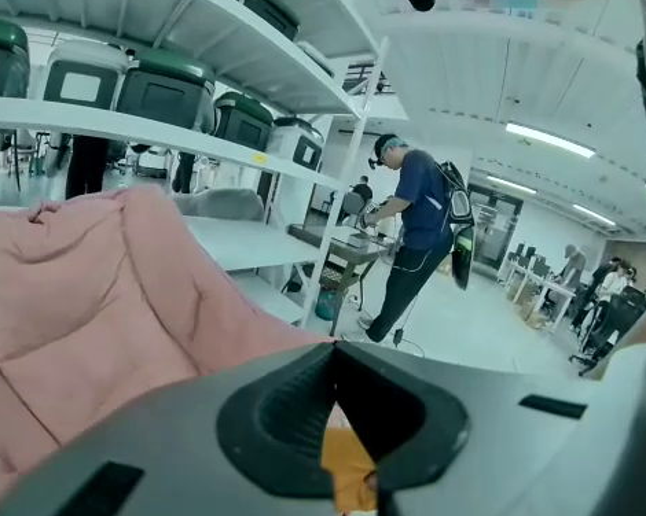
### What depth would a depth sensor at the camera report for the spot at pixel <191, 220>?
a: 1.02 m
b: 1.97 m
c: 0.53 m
a

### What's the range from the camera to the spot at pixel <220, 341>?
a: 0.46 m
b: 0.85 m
a

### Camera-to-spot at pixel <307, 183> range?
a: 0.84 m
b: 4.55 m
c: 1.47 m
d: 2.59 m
c

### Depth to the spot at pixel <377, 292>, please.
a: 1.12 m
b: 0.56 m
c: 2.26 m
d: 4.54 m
c

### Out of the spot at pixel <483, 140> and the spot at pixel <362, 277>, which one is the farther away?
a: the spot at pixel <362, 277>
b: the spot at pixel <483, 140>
b

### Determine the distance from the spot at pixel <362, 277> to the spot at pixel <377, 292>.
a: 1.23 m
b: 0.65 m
b

